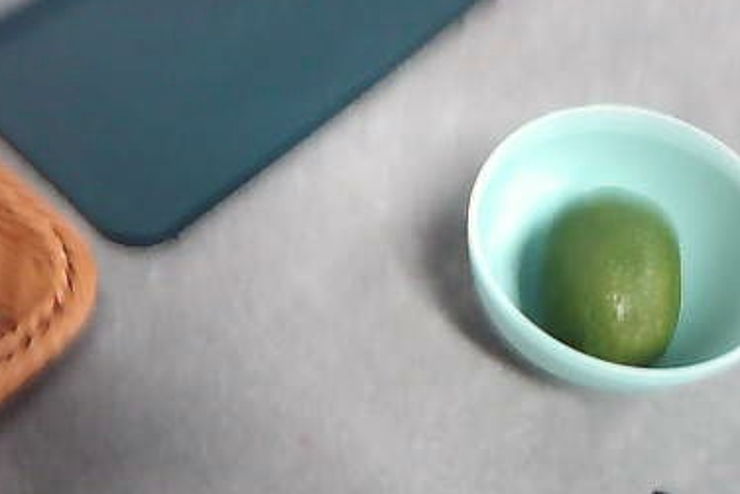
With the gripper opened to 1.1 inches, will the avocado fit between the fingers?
No
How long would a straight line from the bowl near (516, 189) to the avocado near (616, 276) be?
Approx. 3.1 inches
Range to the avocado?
Approx. 13.5 inches
